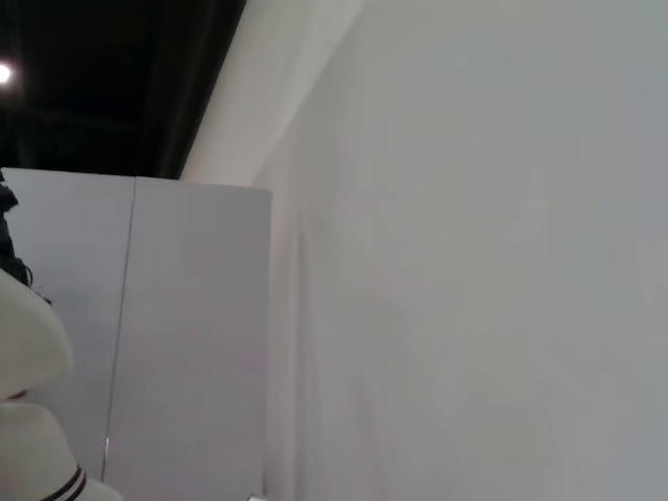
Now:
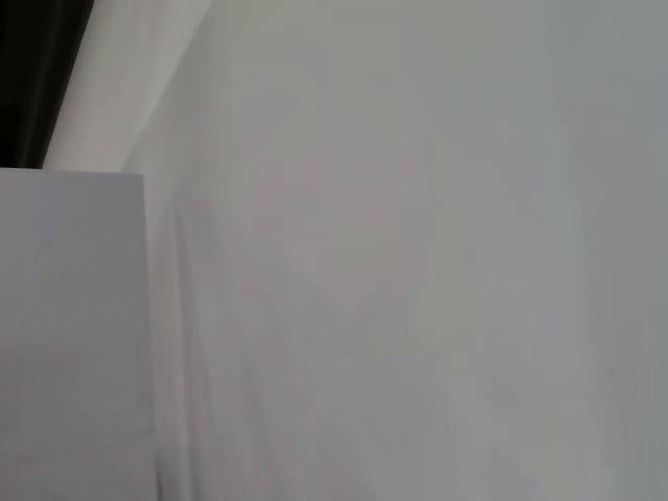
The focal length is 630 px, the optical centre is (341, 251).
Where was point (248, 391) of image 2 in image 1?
[360, 411]
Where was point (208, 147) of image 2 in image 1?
[335, 166]
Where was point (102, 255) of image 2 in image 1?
[229, 264]
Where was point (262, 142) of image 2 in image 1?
[389, 163]
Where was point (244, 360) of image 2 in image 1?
[357, 379]
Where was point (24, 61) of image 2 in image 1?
[171, 80]
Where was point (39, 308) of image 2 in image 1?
[169, 310]
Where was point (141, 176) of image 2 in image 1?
[270, 193]
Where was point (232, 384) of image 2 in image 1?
[343, 402]
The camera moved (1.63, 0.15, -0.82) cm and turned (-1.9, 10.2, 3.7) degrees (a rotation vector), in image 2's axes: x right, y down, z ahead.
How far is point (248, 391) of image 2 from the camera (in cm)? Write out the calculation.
Match in image 1: (360, 411)
Lens distortion: small
Corrected for the turn = (360, 411) rotated by (1.9, -10.2, -3.7) degrees = (257, 392)
Parallax in x = 257 - 248 = 9 px, too small to triangulate
Estimated depth ≈ 119.5 cm
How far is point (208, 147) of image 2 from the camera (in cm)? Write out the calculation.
Match in image 1: (335, 166)
Lens distortion: small
Corrected for the turn = (335, 166) rotated by (1.9, -10.2, -3.7) degrees = (215, 147)
Parallax in x = 215 - 208 = 7 px, too small to triangulate
Estimated depth ≈ 145.4 cm
